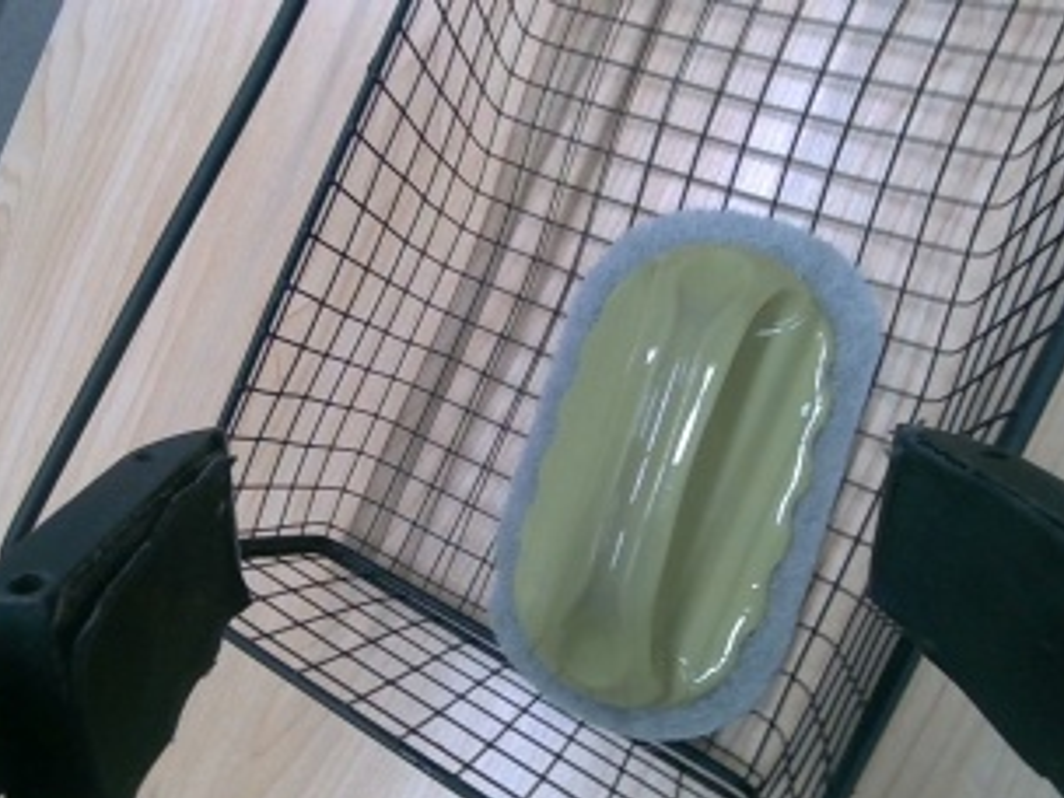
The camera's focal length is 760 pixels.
Q1. Pushed sideways the long way to the frame's border, which border does the sponge hit, left or right?
A1. left

Q2. If x were measured leftward from the right edge, which of the sponge and the image centre would have the higher x, the object or the centre?
A2. the centre

Q3. To protect a centred gripper from the basket near (943, 131), on which side should a bumper pad go, left or right?
A3. right

